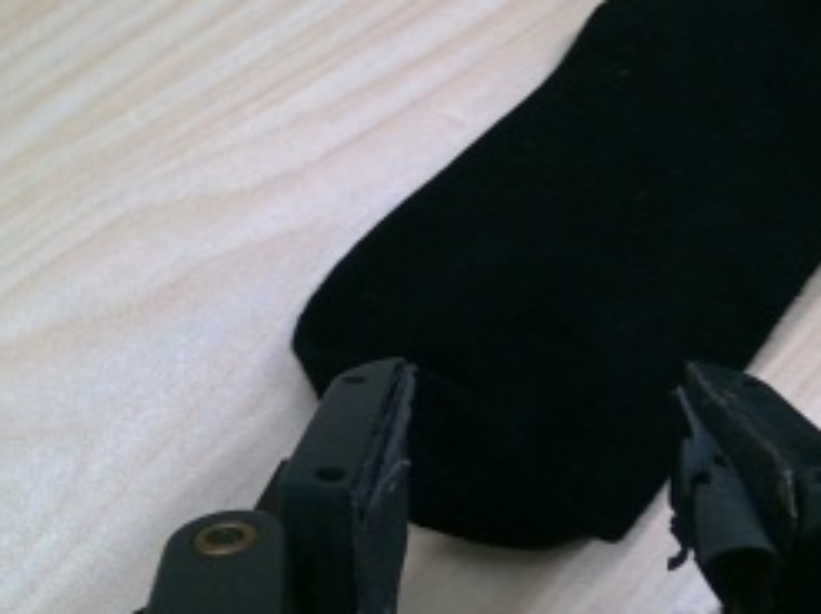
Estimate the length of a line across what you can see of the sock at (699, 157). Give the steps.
Actual span ≈ 7.6 cm
Edges: (584, 30), (805, 275)
Span in pixels = √((805 - 584)² + (275 - 30)²) = 330 px
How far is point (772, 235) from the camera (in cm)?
15.9
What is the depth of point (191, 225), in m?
0.142
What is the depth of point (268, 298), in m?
0.140
